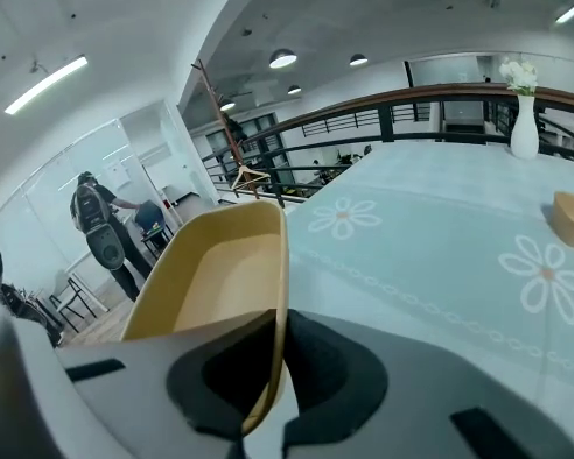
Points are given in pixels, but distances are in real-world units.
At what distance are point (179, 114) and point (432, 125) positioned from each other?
5398 millimetres

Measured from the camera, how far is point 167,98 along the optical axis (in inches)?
91.80

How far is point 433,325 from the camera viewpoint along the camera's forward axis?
0.472 ft

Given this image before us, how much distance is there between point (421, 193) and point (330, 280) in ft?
0.966

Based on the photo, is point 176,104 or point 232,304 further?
point 176,104

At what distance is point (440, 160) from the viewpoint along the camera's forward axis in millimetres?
432

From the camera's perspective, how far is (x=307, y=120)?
1105 millimetres

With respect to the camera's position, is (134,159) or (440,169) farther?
(134,159)

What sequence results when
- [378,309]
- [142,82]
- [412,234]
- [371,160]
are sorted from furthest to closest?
[142,82]
[371,160]
[412,234]
[378,309]

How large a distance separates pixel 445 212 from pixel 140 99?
401.0 centimetres

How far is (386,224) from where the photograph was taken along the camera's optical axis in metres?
0.299

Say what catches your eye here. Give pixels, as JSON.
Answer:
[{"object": "container", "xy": [212, 263]}]

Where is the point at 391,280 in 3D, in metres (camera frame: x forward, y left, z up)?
(0.210, -0.138, -0.068)

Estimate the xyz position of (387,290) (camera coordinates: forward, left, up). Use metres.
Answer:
(0.200, -0.127, -0.078)

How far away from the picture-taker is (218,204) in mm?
3427

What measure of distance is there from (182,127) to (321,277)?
3724 millimetres

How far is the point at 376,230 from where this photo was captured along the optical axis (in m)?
0.296

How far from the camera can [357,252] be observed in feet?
0.888
